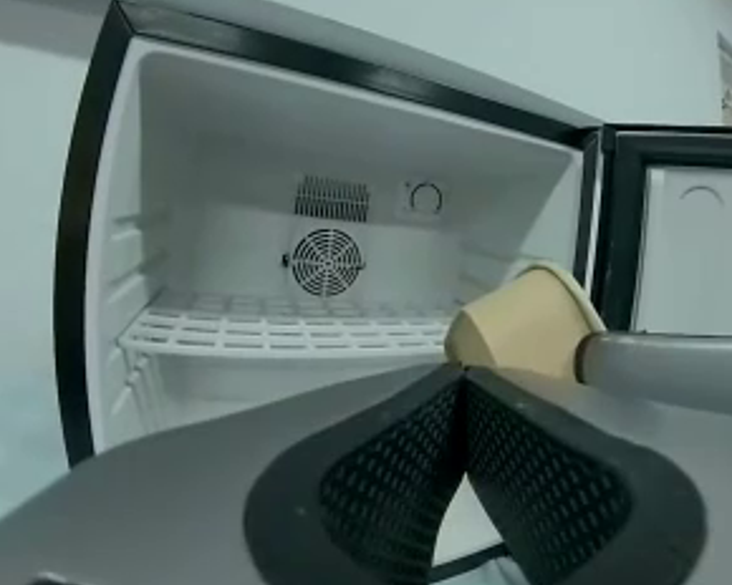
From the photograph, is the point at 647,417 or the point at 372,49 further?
the point at 372,49

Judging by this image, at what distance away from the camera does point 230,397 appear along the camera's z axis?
0.486 meters

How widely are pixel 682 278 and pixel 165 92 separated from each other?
42.2 centimetres

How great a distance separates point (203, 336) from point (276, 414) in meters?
0.253

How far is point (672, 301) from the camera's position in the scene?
255 mm

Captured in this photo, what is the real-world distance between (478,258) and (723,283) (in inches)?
11.09

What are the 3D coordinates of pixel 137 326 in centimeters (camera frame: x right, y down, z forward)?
(-18.0, 3.4, 30.6)

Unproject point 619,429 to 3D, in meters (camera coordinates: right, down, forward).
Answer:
(0.047, 0.030, 0.066)

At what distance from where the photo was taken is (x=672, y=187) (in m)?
0.239

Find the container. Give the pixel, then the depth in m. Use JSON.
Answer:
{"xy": [523, 334], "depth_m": 0.140}

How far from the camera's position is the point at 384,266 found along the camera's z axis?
0.489 meters

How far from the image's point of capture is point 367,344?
354 mm

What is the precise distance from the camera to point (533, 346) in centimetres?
13.8

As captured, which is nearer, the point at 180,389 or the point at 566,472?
the point at 566,472

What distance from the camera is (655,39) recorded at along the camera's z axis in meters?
0.871

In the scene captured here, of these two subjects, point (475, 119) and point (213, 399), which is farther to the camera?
point (213, 399)

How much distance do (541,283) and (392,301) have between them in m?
0.352

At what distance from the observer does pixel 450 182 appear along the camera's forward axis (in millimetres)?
482
